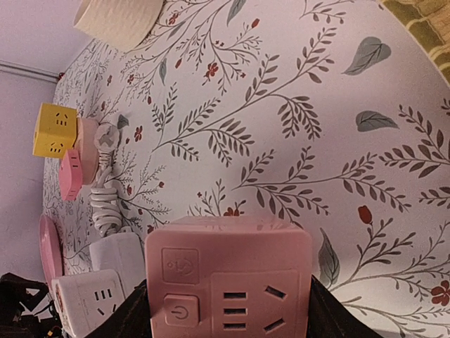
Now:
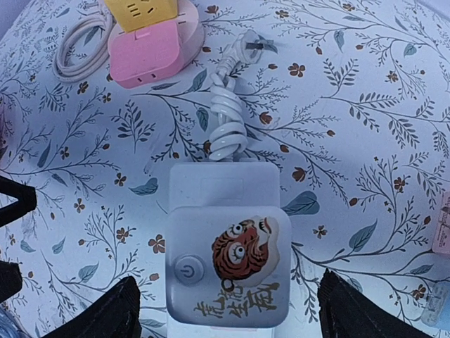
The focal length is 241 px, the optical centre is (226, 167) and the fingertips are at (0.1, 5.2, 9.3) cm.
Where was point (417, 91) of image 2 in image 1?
[245, 63]
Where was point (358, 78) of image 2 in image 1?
[176, 106]
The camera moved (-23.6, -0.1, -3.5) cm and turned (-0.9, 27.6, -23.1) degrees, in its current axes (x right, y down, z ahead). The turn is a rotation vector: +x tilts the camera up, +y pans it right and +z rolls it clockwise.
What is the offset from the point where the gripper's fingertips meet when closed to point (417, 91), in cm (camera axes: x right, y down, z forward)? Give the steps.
Same point in image 1: (245, 63)
Lens distortion: too large to triangulate
Estimated depth ≈ 19.1 cm
Right of the camera ≈ 20.4 cm
Down from the camera ≈ -8.1 cm
From the fingertips = (right, down, depth) − fingertips = (20.4, -8.1, 19.1) − (0.1, 5.2, 9.3) = (20.3, -13.3, 9.8) cm
Is that point where the fingertips would close? no
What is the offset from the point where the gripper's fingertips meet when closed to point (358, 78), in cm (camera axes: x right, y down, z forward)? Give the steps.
Same point in image 1: (176, 106)
Lens distortion: too large to triangulate
Estimated depth ≈ 20.0 cm
Right of the camera ≈ 12.9 cm
Down from the camera ≈ -8.7 cm
From the fingertips = (right, down, depth) − fingertips = (12.9, -8.7, 20.0) − (0.1, 5.2, 9.3) = (12.8, -13.9, 10.7) cm
Is that point where the fingertips would close? no
